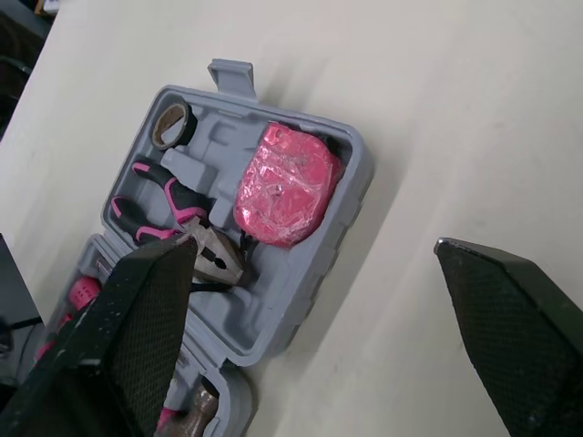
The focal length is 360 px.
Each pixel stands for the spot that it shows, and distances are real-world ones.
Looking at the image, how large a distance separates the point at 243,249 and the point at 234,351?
55mm

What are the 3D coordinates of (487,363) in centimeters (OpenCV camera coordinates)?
(4.4, 3.1, 7.8)

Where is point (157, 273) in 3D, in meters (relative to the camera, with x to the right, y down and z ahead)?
(-0.027, 0.010, 0.072)

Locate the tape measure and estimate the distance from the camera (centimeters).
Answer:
(284, 187), 17.7 centimeters

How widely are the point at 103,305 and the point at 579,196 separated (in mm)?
152

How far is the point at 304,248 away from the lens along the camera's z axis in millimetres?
163

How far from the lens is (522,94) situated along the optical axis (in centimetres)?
14.6

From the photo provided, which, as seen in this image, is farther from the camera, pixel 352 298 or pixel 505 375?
pixel 352 298

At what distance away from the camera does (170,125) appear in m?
0.280

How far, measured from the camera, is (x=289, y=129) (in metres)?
0.189

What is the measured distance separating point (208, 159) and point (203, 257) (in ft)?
0.248

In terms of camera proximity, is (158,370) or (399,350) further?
(399,350)

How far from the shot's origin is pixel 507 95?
0.149 m

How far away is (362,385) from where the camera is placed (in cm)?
15.2

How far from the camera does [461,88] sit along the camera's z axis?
0.161m

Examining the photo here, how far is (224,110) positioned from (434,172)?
5.53 inches

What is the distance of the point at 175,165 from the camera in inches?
9.85

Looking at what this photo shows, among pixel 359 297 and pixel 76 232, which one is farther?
pixel 76 232
